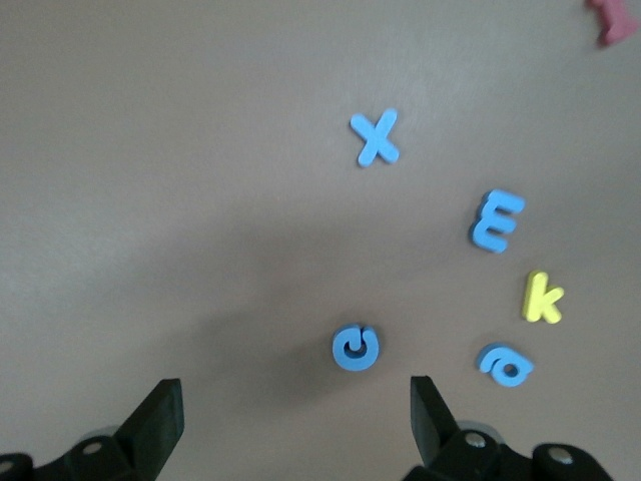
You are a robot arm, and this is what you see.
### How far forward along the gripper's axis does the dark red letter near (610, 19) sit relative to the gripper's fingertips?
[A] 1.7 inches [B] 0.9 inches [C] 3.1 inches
[C]

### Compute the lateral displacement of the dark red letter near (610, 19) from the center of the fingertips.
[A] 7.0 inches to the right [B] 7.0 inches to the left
[A]

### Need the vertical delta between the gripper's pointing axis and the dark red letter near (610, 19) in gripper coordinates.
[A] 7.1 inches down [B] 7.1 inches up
[B]

